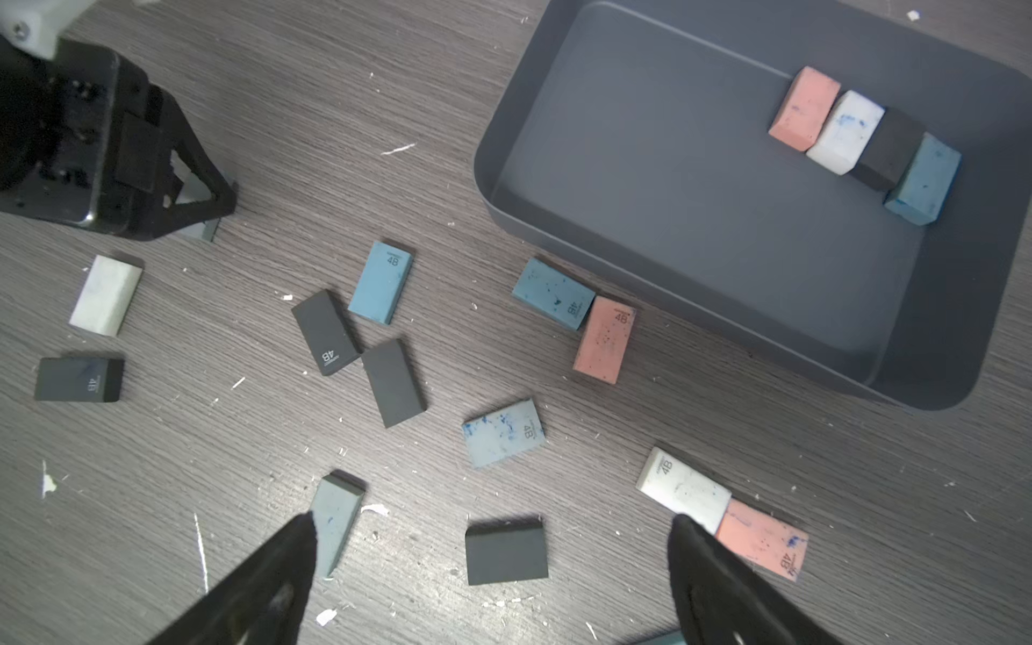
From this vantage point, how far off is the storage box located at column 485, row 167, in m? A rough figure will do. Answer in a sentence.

Measured from the camera, the storage box located at column 485, row 167 is 0.21 m away.

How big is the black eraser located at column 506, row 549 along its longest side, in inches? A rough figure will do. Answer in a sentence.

The longest side of the black eraser located at column 506, row 549 is approximately 2 in.

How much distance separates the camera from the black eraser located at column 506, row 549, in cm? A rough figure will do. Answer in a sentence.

The z-distance from the camera to the black eraser located at column 506, row 549 is 20 cm.

